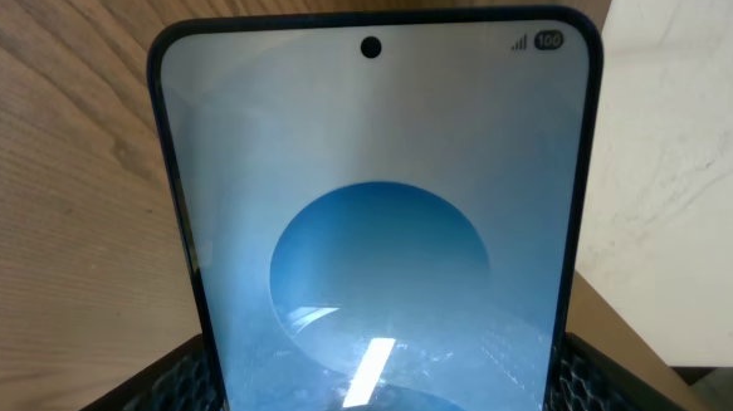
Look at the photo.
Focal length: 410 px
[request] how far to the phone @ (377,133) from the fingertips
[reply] 2.1 in
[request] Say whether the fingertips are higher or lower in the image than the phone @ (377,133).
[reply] lower
